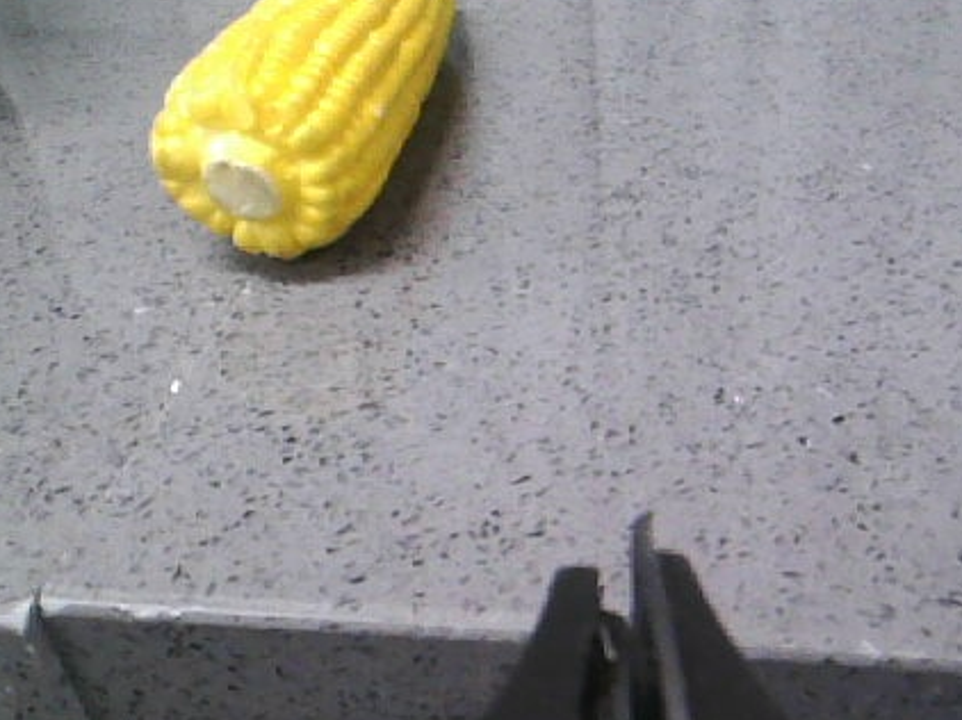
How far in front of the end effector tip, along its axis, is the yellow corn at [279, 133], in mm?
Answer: approx. 147 mm
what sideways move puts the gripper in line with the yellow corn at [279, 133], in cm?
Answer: 7.5 cm to the left
